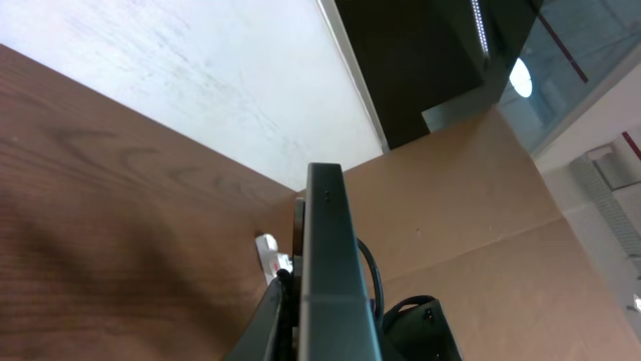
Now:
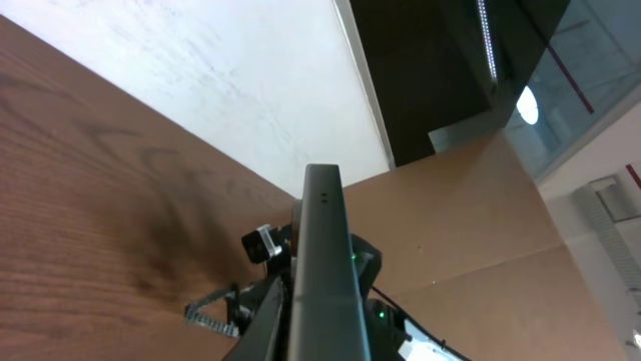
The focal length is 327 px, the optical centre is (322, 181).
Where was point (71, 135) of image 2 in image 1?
[34, 141]
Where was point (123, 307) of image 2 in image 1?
[106, 318]
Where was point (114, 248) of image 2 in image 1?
[92, 257]
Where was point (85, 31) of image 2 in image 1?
[38, 27]
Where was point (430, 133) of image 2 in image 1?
[423, 113]
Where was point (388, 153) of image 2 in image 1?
[380, 137]
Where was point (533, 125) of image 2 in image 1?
[527, 98]
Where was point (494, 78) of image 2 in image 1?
[485, 52]
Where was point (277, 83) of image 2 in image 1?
[257, 71]
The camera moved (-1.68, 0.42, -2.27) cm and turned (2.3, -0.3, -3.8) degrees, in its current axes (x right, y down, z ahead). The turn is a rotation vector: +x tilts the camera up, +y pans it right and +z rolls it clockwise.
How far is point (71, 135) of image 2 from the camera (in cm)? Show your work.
In image 1: (34, 141)
Lens distortion: small
Corrected for the turn = (34, 141) rotated by (-2.3, 0.3, 3.8) degrees = (41, 136)
Parallax in x = 41 - 71 = -30 px
Pixels from centre = 41 - 322 = -281 px
Depth = (focal length * move right - pixels from centre * move ahead) / parallax = (327 * (-1.68) - (-281) * (-2.27)) / (-30) = (-549.36 - 637.87) / (-30) = -1187.23 / (-30) = 39.6 cm
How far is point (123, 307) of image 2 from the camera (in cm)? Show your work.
In image 1: (106, 318)
Lens distortion: small
Corrected for the turn = (106, 318) rotated by (-2.3, 0.3, 3.8) degrees = (96, 318)
Parallax in x = 96 - 123 = -27 px
Pixels from centre = 96 - 322 = -226 px
Depth = (focal length * move right - pixels from centre * move ahead) / parallax = (327 * (-1.68) - (-226) * (-2.27)) / (-27) = (-549.36 - 513.02) / (-27) = -1062.38 / (-27) = 39.3 cm
